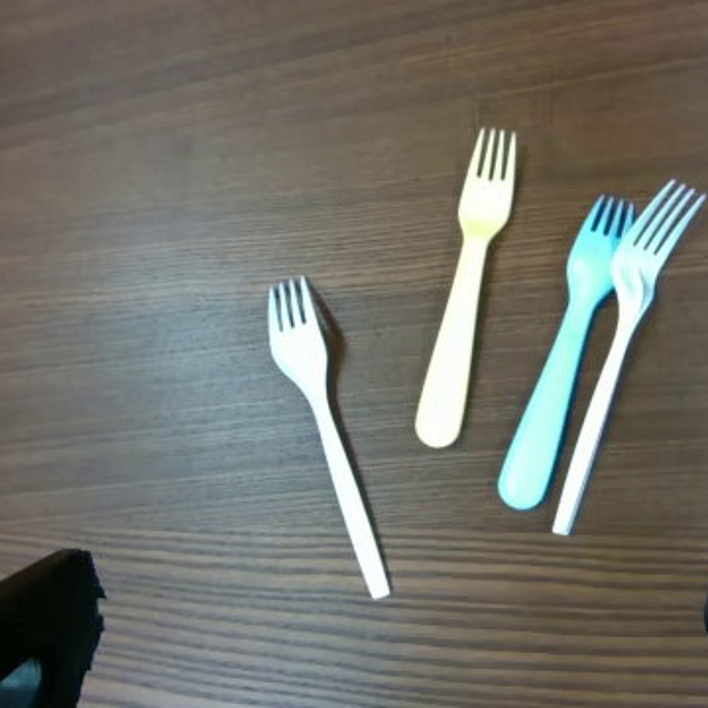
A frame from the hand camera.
Q: For the blue fork at x=537, y=435 to end up at the thin white fork at x=648, y=244, does it shift right or left?
A: right
B: left
A: A: right
Q: vertically in the picture, does the blue fork at x=537, y=435 go down or up to reach the thin white fork at x=648, y=244?
A: up
B: down
A: A: up
Q: in this photo, which way does the thin white fork at x=648, y=244 have to slide to end up at the yellow plastic fork at x=490, y=176: right or left?
A: left
B: right
A: A: left
Q: Is the blue fork at x=537, y=435 down or up from the yellow plastic fork at x=490, y=176 as it appears in the image?
A: down
B: up
A: A: down
